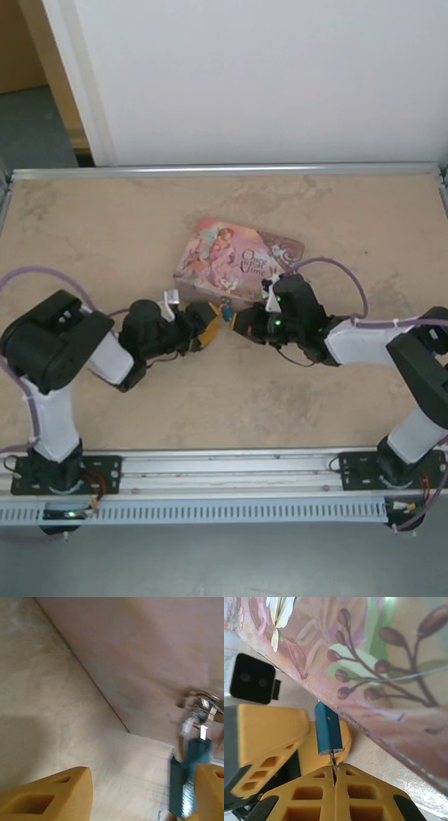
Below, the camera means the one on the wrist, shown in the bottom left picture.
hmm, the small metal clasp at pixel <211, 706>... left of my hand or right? right
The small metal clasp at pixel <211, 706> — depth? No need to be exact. about 0.10 m
